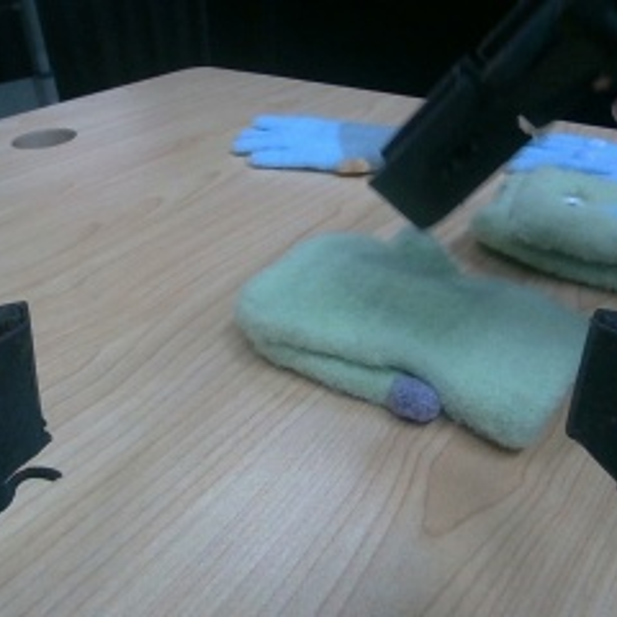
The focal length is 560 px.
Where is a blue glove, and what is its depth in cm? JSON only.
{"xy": [286, 142], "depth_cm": 37.5}
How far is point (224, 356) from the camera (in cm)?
20.6
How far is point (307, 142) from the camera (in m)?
0.37
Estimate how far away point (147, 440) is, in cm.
17.3
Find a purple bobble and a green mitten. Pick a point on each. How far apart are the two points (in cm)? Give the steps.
Purple bobble: at (412, 397), depth ~ 16.9 cm
Green mitten: at (363, 314), depth ~ 18.7 cm
Difference across the image ~ 2.7 cm
Depth difference = 18.7 - 16.9 = 1.8 cm
Total distance = sqrt(difference across the image**2 + depth difference**2) = sqrt(2.7**2 + 1.8**2) = 3.2 cm
